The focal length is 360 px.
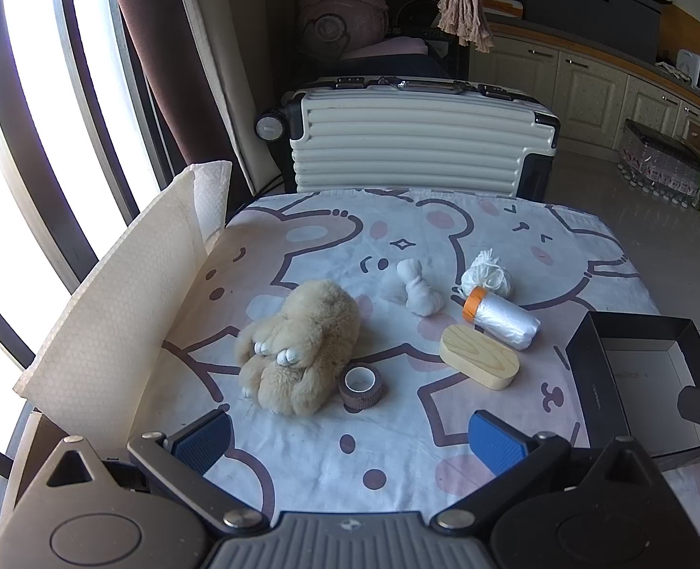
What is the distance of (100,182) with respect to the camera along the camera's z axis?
429 mm

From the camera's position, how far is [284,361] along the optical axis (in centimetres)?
32.7

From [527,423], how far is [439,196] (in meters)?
0.433

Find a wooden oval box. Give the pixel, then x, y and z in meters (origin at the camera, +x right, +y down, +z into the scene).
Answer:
(478, 363), at (0.133, 0.079, 0.348)

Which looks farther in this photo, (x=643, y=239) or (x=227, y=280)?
(x=643, y=239)

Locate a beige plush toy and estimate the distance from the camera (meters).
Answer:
(302,344), 0.326 meters

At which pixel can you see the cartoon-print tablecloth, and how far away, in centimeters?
(399, 233), 55.7 centimeters

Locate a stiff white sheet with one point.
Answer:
[123,305]

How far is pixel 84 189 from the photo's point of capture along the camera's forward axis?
401mm

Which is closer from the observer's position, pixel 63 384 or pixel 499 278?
pixel 63 384

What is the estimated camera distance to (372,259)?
516 millimetres

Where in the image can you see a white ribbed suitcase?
(418, 141)

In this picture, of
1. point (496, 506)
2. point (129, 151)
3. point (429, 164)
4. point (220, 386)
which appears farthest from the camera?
point (429, 164)

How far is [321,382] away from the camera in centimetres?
33.2

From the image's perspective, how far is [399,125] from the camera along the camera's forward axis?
0.562 m

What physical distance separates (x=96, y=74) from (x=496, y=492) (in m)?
0.647

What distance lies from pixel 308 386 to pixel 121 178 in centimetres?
43.8

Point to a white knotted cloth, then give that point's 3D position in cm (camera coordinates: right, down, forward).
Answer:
(418, 293), at (8.0, 1.0, 41.6)

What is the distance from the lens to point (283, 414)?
347mm

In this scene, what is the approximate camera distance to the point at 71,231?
1.226 feet

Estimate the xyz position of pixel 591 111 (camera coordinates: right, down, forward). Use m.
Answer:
(0.933, -0.713, 1.062)

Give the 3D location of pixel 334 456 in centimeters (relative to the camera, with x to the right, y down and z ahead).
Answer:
(-1.5, 16.0, 31.1)

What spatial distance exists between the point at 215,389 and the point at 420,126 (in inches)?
19.73
